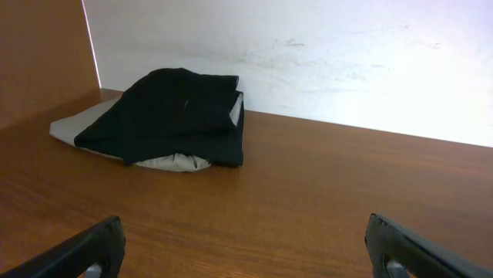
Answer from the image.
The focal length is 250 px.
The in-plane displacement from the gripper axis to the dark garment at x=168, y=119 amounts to 5.7 inches left and 3.7 inches down.
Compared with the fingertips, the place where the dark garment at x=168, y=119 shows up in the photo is higher.
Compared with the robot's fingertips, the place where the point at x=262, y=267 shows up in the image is lower.
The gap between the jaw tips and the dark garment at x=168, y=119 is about 15.5 inches.
